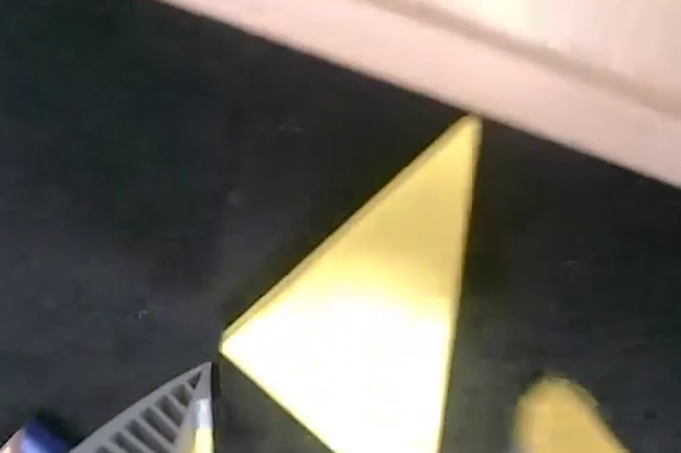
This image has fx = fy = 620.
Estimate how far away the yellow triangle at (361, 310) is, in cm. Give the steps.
Actual span ~ 4.0 cm
Endpoints: (262, 297), (454, 323)
Span in the image = sqrt((454 - 262)**2 + (323 - 297)**2) = 194 px
Depth = focal length * actual span / span in the image = 620 * 4.0 / 194 = 12.8 cm
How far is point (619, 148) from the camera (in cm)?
11.4
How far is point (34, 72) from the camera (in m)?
0.12
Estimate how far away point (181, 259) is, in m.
0.13
